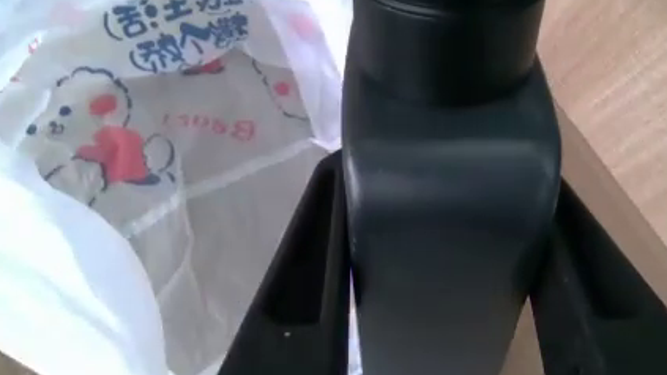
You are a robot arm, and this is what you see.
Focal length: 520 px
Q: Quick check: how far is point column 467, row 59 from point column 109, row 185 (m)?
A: 0.325 m
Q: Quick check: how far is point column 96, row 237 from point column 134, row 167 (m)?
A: 0.151 m
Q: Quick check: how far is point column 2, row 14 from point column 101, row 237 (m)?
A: 0.145 m
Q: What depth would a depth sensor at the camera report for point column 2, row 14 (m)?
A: 0.280 m
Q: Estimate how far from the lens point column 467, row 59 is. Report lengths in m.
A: 0.075 m
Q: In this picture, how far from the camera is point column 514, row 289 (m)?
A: 0.094 m
